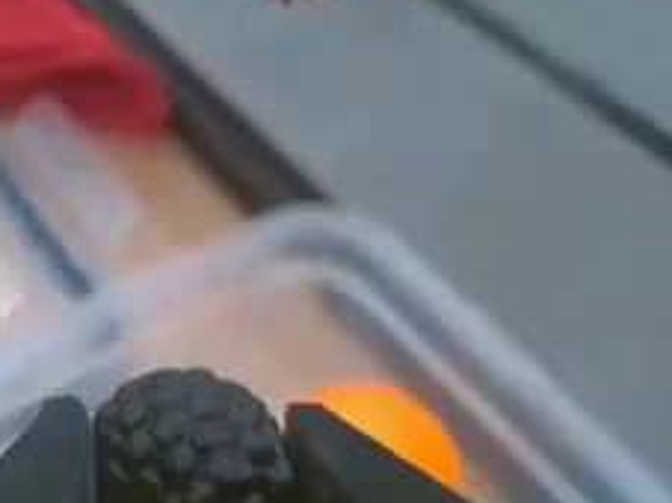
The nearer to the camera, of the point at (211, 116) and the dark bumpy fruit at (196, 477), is the dark bumpy fruit at (196, 477).
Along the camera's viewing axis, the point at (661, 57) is 2020 millimetres out.
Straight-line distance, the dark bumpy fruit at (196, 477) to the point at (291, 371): 226 millimetres.
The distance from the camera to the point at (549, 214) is 1669 millimetres.
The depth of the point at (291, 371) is 323 millimetres.
